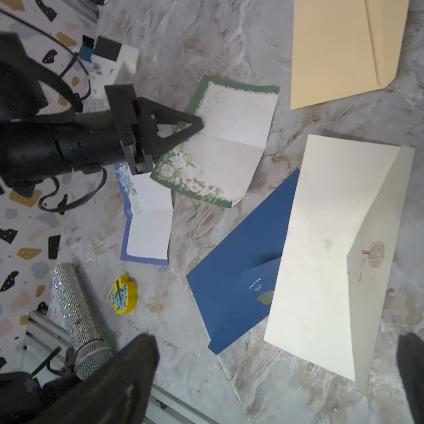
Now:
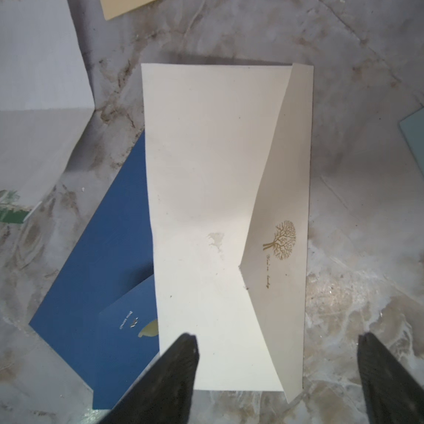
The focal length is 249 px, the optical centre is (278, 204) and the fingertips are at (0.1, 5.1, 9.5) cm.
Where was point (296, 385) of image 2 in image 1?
[364, 377]
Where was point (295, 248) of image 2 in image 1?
[382, 264]
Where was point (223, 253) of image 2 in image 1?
[330, 254]
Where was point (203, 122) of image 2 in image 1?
[336, 171]
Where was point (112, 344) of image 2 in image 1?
[237, 302]
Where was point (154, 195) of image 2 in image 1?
[296, 206]
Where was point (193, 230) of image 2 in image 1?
[313, 234]
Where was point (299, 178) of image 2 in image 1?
[394, 217]
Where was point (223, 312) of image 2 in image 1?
[320, 297]
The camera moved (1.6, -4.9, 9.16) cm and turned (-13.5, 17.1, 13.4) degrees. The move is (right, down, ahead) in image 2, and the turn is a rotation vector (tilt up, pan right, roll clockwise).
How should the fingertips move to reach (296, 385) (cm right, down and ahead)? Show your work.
In image 1: (364, 377)
Lens distortion: small
Corrected for the turn = (364, 377) rotated by (13.5, -17.1, -13.4) degrees = (307, 281)
Shift in y = 281 - 385 = -104 px
Pixels from centre = 281 - 204 = 77 px
Depth = (focal length * move down - pixels from centre * move ahead) / shift = (249 * (-4.9) - 77 * 9.16) / (-104) = (-1220.1 - 705.32) / (-104) = -1925.42 / (-104) = 18.5 cm
Right of the camera: about 1.3 cm
Down from the camera: about 12.5 cm
Offset = (right, down, depth) - fingertips = (1.3, 12.5, 18.5) - (0.1, 5.1, 9.5) = (1.2, 7.4, 9.0) cm
Between the fingers? no
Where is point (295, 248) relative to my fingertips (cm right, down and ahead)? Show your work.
In image 1: (382, 264)
Lens distortion: small
Corrected for the turn = (382, 264) rotated by (13.5, -17.1, -13.4) degrees = (305, 187)
Shift in y = 187 - 248 = -61 px
Pixels from centre = 187 - 204 = -17 px
Depth = (focal length * move down - pixels from centre * move ahead) / shift = (249 * (-4.9) - (-17) * 9.16) / (-61) = (-1220.1 - (-155.72)) / (-61) = -1064.38 / (-61) = 17.4 cm
Right of the camera: about 1.2 cm
Down from the camera: about 2.9 cm
Offset = (right, down, depth) - fingertips = (1.2, 2.9, 17.4) - (0.1, 5.1, 9.5) = (1.1, -2.2, 7.9) cm
Between the fingers? no
